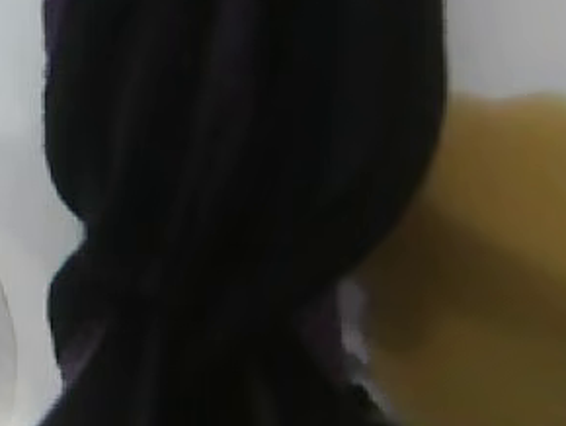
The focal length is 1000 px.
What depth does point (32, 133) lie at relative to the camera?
0.541ft

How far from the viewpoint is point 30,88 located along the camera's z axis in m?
0.164

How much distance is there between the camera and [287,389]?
3.56 inches

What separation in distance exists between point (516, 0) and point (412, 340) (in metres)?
0.046

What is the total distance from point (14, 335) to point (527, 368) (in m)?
0.089

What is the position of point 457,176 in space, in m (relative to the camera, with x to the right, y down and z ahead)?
(0.022, -0.005, 0.129)

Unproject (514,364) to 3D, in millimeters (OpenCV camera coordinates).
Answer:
(28, 18, 130)

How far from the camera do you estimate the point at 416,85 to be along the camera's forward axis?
0.418 ft

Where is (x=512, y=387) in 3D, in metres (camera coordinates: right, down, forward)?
(0.028, 0.021, 0.131)

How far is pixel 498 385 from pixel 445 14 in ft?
0.153

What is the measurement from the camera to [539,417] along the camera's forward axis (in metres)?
0.130

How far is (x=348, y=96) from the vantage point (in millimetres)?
124

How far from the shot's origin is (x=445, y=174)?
13.0 centimetres

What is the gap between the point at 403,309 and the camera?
13.6 centimetres

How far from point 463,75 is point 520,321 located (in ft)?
0.101

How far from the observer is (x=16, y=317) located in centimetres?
17.4
